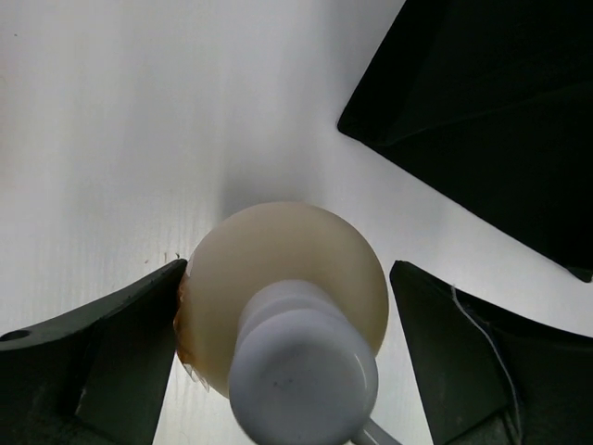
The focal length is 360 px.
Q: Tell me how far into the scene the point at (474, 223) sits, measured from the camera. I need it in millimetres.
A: About 246 millimetres
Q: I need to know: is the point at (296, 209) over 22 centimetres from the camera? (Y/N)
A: N
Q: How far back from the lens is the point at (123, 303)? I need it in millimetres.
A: About 97 millimetres
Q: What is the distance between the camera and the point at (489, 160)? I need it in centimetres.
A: About 22.8 centimetres
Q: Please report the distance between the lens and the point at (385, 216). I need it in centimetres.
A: About 24.0 centimetres
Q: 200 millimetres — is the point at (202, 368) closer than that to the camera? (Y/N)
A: Y
